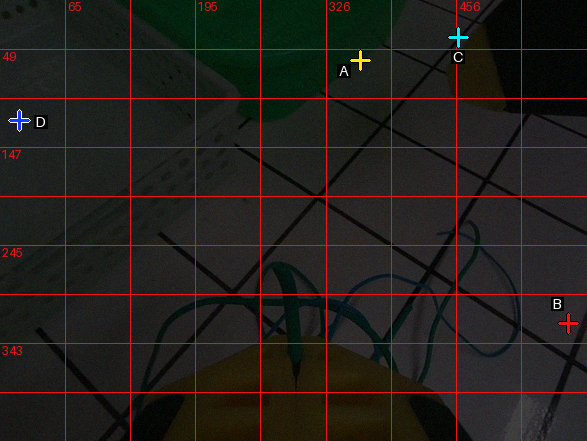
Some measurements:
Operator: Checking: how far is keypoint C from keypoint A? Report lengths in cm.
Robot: 12.3 centimetres
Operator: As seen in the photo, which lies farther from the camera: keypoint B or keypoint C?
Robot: Keypoint C
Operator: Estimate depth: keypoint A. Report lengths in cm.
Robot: 36.3 centimetres
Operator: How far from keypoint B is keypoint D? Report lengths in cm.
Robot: 47.2 centimetres
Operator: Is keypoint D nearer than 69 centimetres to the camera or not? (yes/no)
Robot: Yes
